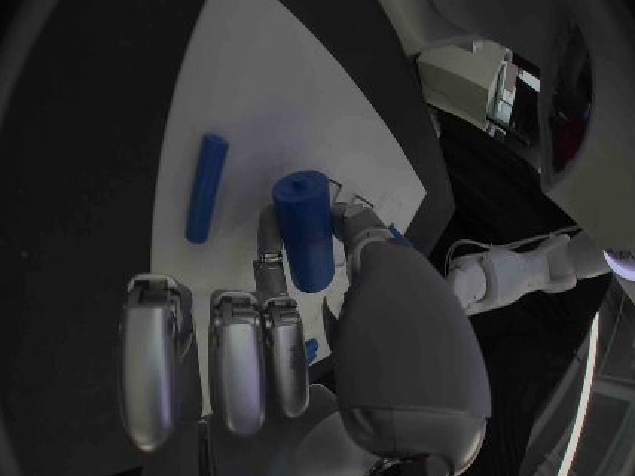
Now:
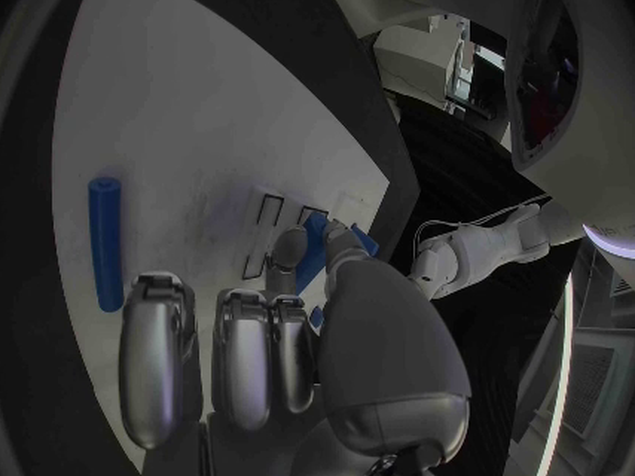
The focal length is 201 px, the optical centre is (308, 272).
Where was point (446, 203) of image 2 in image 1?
[480, 225]
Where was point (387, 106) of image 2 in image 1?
[429, 119]
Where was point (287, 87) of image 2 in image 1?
[351, 94]
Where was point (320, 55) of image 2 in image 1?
[377, 72]
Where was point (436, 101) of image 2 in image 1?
[477, 122]
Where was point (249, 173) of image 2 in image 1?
[316, 158]
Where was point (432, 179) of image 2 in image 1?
[468, 199]
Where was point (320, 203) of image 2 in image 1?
[367, 196]
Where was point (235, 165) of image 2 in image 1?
[307, 149]
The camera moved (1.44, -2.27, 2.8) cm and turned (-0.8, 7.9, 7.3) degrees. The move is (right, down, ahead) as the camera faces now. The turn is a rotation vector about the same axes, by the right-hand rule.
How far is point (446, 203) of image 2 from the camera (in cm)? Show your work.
Same point in image 1: (480, 225)
Lens distortion: too large to triangulate
Depth ≈ 113.5 cm
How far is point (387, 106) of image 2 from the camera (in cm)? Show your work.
Same point in image 1: (429, 119)
Lens distortion: too large to triangulate
Depth ≈ 21.6 cm
